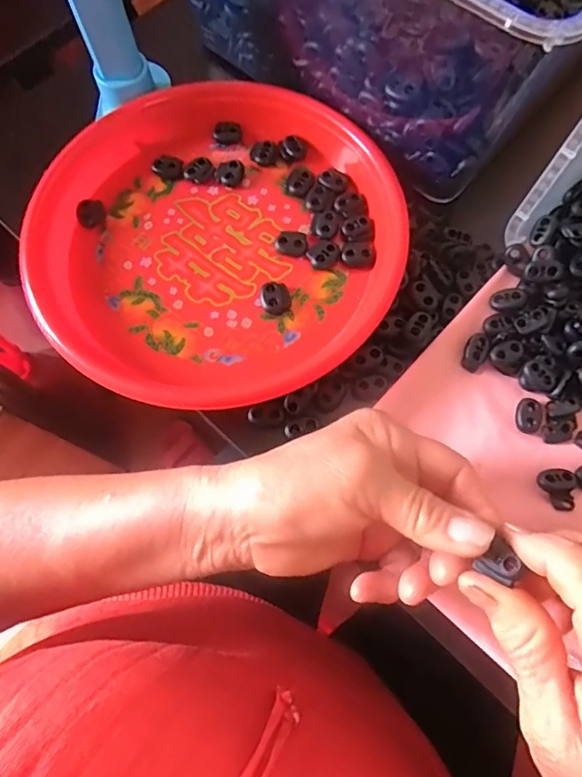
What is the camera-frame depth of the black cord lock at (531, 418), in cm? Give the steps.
Edge pixels: (529, 397), (529, 435)
Real size parallel to the image plane: about 2.3 cm
Apparent size = 435 - 397 = 38 px
Focal length: about 490 px
Distance from the camera = focal length * real size / apparent size = 490 * 2.3 / 38 = 29.7 cm
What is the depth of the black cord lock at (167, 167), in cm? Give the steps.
Edge pixels: (151, 168), (183, 168)
Real size parallel to the image plane: about 2.3 cm
Apparent size = 183 - 151 = 32 px
Distance from the camera = focal length * real size / apparent size = 490 * 2.3 / 32 = 35.2 cm
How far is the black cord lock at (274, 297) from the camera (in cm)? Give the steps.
Edge pixels: (276, 282), (276, 317)
Real size parallel to the image plane: about 2.2 cm
Apparent size = 317 - 282 = 35 px
Distance from the camera = focal length * real size / apparent size = 490 * 2.2 / 35 = 30.8 cm
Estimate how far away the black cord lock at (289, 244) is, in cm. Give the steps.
Edge pixels: (274, 244), (308, 244)
Real size parallel to the image plane: about 2.3 cm
Apparent size = 308 - 274 = 34 px
Distance from the camera = focal length * real size / apparent size = 490 * 2.3 / 34 = 33.1 cm
